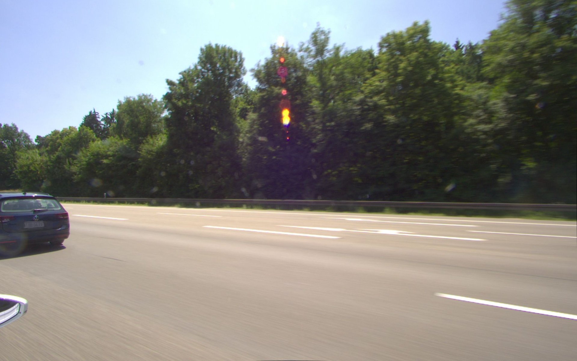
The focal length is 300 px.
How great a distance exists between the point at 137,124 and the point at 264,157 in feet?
74.2

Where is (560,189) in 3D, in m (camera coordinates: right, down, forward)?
(17.12, 0.22, 18.62)

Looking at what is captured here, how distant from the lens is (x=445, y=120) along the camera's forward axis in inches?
992

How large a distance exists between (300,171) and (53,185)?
54935 millimetres

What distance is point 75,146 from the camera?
5476cm

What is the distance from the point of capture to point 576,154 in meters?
18.6

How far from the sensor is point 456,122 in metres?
24.6

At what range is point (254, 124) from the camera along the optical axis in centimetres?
2944

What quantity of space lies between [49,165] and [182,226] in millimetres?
57842

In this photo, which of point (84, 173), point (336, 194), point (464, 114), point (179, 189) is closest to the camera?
point (464, 114)

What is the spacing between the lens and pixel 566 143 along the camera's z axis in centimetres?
1832

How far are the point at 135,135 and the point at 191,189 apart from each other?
1371 centimetres

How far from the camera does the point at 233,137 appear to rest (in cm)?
3451

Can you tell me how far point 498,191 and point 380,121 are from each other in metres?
9.28

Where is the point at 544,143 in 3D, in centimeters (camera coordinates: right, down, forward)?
(1727, -275, 1996)

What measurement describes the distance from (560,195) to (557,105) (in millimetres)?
5615

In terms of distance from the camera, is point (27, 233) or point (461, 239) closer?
point (27, 233)

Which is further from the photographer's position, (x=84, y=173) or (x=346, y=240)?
(x=84, y=173)

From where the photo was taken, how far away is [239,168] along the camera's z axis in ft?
108

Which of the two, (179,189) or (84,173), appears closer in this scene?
(179,189)

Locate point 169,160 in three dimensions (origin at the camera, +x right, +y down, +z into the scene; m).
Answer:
(-14.74, -3.06, 36.36)

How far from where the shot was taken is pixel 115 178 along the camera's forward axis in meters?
43.0

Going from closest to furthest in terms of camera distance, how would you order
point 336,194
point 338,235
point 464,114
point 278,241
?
point 278,241 < point 338,235 < point 464,114 < point 336,194
